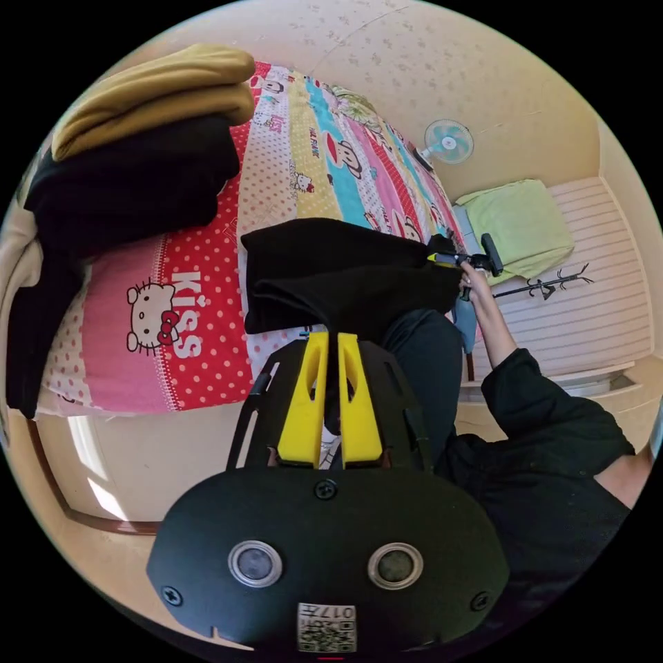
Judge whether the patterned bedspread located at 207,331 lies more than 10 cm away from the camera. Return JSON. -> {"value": true}
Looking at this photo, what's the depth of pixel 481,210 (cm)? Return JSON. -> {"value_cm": 141.3}
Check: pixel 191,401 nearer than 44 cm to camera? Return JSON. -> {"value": true}
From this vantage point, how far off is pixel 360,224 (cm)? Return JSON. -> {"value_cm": 40.8}
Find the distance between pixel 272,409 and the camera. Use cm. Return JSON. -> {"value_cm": 7.5}
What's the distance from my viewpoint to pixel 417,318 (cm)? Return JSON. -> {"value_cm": 30.3}
